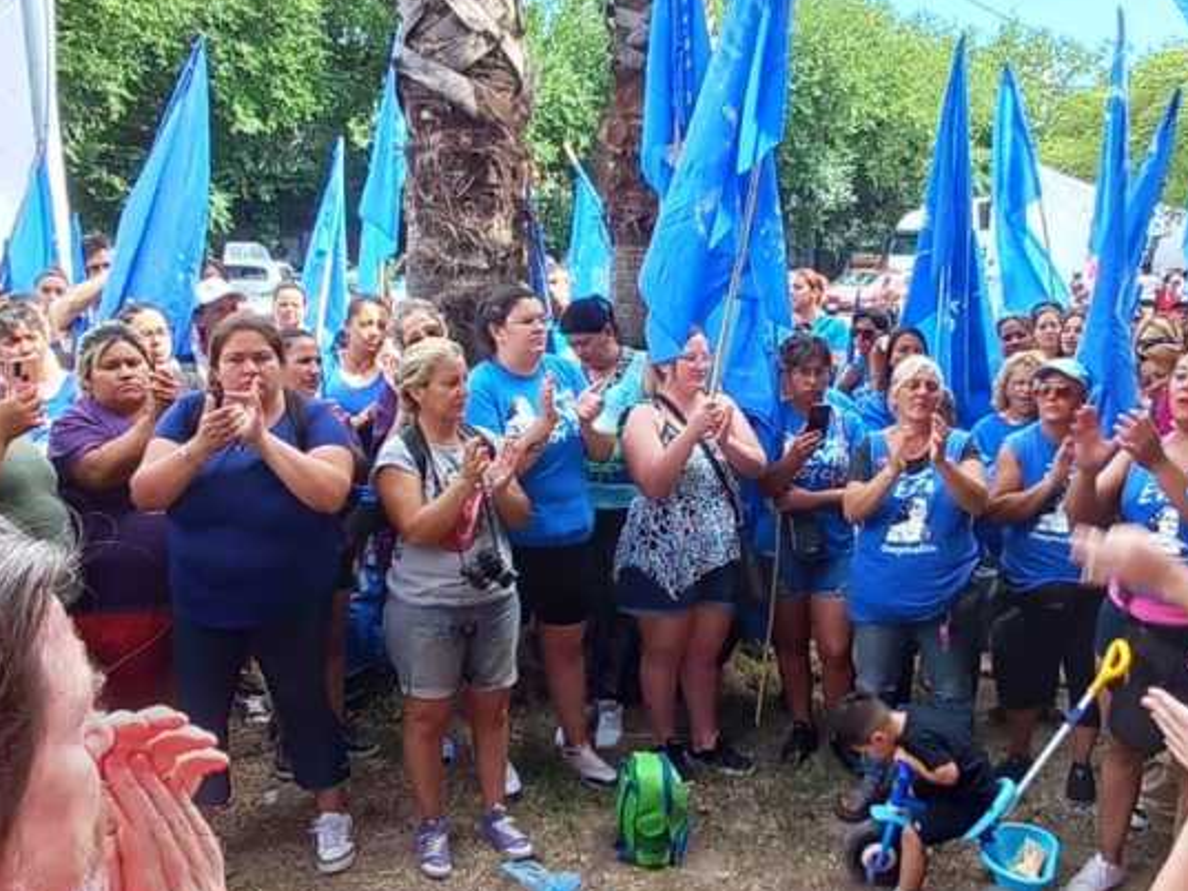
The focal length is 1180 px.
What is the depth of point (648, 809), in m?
3.939
